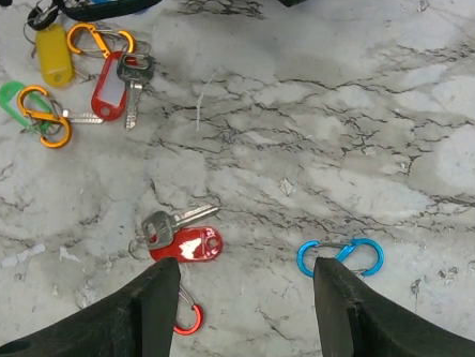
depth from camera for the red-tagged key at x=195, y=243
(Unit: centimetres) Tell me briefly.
The range from the camera to the red-tagged key at x=195, y=243 is 27.2 centimetres.
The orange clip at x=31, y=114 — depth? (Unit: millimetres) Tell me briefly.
The camera is separated from the orange clip at x=31, y=114 by 292 millimetres.
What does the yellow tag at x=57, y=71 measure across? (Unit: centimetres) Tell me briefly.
A gripper closing on the yellow tag at x=57, y=71 needs an opening of about 2.2 centimetres.
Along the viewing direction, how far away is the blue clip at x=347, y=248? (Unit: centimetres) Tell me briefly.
The blue clip at x=347, y=248 appears at a camera distance of 25.5 centimetres.
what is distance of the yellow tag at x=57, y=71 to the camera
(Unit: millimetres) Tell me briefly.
Measured from the camera, the yellow tag at x=57, y=71 is 296 millimetres away.
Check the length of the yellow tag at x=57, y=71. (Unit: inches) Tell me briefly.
Taking its longest dimension, the yellow tag at x=57, y=71 measures about 1.8 inches.
